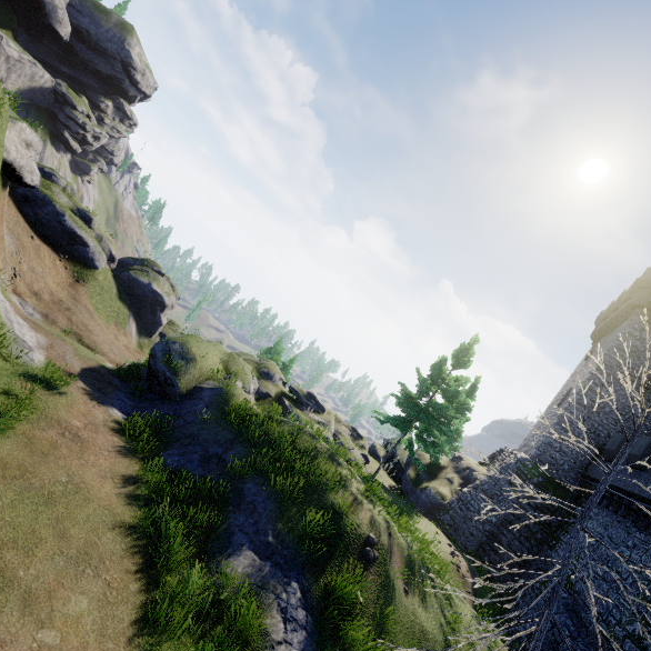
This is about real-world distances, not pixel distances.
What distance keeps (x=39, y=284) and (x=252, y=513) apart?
20.0 meters

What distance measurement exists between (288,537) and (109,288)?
25519 millimetres

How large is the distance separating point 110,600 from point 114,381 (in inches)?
448

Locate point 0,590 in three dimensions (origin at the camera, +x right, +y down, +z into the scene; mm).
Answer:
(-5031, 4095, 5592)

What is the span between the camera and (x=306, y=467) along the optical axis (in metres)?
11.8

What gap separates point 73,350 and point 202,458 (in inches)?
354

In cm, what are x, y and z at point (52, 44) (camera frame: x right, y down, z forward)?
(-4132, -4248, 5311)

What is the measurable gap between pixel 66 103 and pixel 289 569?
70.6m

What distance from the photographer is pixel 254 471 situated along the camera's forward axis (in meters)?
11.5

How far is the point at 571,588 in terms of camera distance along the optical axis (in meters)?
18.5

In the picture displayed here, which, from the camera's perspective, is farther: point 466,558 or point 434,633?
point 466,558

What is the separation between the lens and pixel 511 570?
4733 mm

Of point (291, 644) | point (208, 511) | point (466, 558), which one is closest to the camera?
point (291, 644)

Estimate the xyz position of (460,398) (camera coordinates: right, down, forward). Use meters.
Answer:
(9.17, 4.94, 24.28)

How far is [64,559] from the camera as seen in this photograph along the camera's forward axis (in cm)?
671

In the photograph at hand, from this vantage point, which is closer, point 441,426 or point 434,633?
point 434,633

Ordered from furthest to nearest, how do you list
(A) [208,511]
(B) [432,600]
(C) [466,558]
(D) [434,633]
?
(C) [466,558] → (B) [432,600] → (D) [434,633] → (A) [208,511]

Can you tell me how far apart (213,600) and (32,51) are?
3054 inches

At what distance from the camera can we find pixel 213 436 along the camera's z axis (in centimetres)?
1288

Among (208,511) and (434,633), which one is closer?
(208,511)

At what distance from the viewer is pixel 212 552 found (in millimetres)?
8668

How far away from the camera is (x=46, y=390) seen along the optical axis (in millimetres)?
11549

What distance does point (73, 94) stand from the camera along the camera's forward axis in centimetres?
5352
